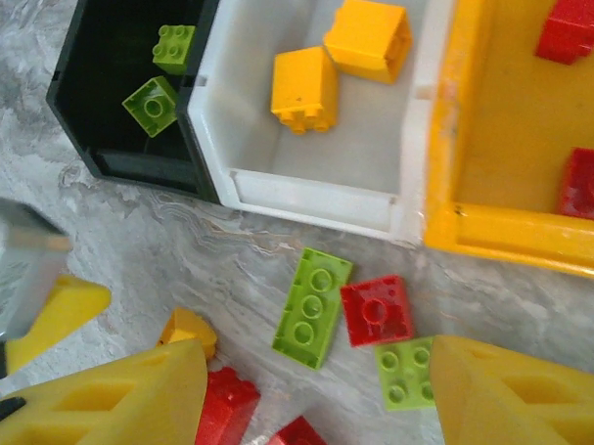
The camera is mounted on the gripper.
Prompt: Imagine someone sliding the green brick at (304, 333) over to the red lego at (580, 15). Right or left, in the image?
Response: Right

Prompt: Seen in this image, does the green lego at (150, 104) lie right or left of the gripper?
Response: Left

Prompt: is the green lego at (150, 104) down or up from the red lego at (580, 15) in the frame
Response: Down

